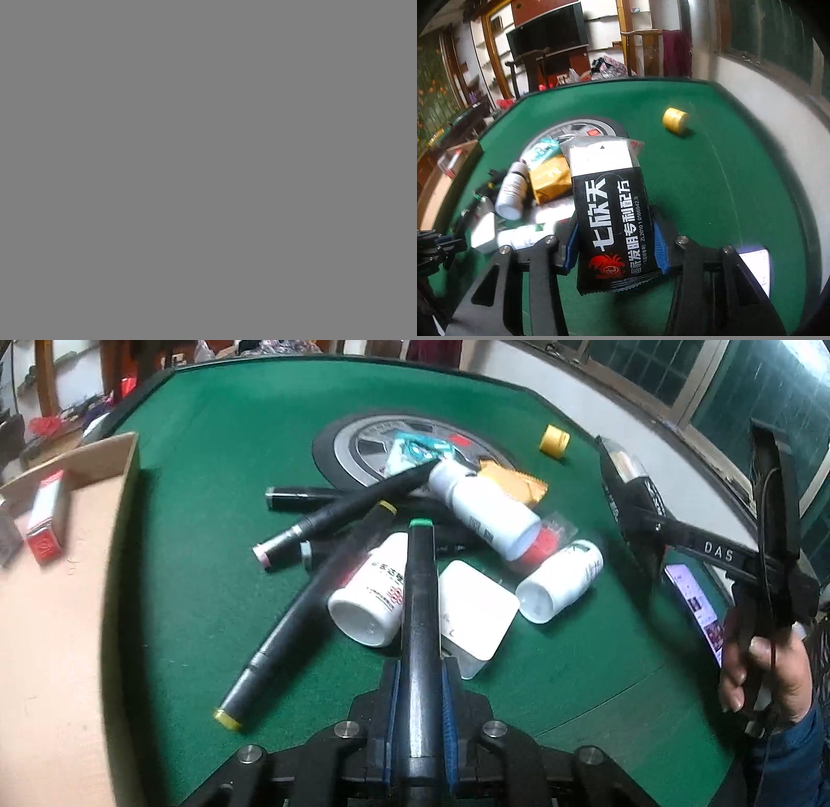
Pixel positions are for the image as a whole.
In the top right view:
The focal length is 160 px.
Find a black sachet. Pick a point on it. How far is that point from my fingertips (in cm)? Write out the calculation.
Where the fingertips would meet: at (616, 213), depth ≈ 12.9 cm
Black sachet: at (611, 207), depth ≈ 9.0 cm
Ahead = object depth − fingertip depth = 9.0 − 12.9 = -3.9 cm
Right of the fingertips ≈ -0.4 cm
Down from the fingertips ≈ -1.5 cm
Distance = √(ahead² + right² + down²) = √((-3.9)² + (-0.4)² + (-1.5)²) = 4.2 cm
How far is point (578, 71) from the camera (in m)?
1.84
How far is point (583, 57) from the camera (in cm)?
170.4
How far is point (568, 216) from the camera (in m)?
0.17
